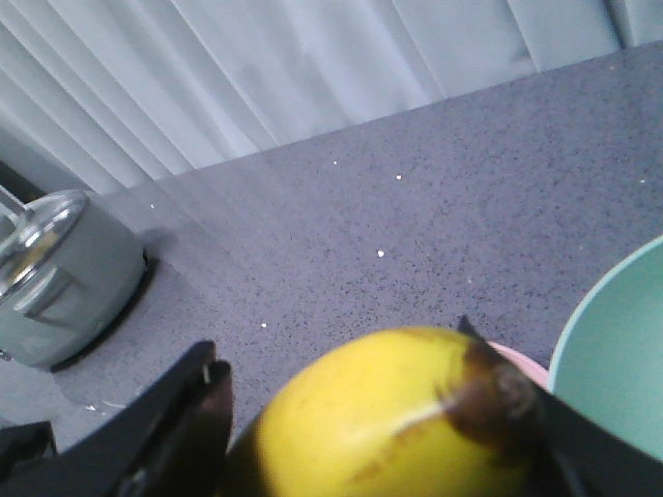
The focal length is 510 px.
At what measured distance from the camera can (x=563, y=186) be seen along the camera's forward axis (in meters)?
0.440

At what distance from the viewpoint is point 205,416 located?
0.082 metres

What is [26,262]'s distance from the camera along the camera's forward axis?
2.383 ft

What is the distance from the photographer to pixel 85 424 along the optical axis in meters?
0.614

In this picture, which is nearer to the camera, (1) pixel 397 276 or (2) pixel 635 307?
(2) pixel 635 307

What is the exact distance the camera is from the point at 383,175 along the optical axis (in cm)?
61.7

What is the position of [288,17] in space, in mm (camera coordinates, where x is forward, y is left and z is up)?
(655, 51, 280)

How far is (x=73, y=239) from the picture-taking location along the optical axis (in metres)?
0.701

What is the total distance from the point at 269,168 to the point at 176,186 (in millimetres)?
298

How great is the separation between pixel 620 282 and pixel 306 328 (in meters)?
0.311

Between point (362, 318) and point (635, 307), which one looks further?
point (362, 318)

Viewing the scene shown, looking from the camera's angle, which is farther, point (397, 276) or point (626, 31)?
point (626, 31)

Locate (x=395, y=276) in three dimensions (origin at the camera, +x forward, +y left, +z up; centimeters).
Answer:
(48.1, -6.3, -3.8)

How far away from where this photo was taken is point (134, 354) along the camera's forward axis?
0.663 m

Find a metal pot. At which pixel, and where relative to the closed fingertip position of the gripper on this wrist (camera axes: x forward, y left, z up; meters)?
[62, 269], offset (0.572, 0.359, -0.013)

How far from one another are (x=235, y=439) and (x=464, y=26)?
0.583 metres

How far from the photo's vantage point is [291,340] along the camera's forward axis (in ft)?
1.648

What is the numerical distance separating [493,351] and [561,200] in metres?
0.395
